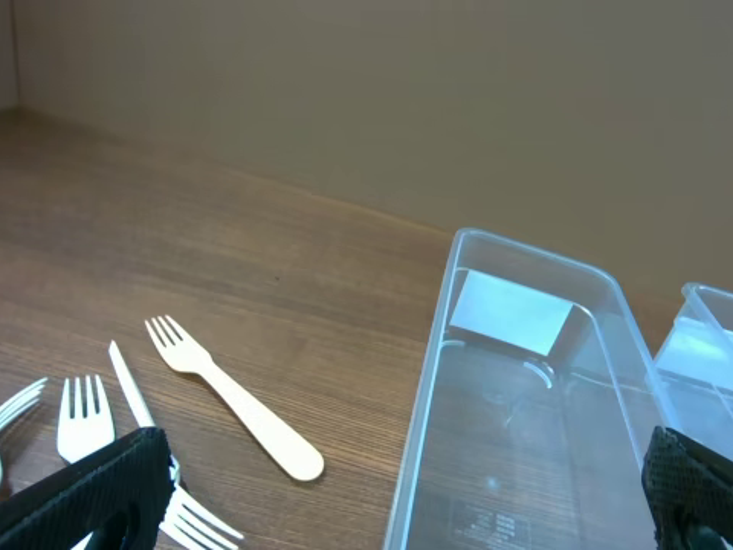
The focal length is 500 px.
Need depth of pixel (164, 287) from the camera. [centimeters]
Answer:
40.8 cm
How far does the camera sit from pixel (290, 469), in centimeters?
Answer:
28.3 cm
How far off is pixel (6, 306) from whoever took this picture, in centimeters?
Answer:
35.5 cm
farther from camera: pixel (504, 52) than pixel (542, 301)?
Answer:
Yes
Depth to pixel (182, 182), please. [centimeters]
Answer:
57.8 cm
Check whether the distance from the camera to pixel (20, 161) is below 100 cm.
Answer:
Yes
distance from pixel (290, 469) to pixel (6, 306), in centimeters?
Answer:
23.1 cm
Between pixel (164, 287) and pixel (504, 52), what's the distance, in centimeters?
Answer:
40.9 cm
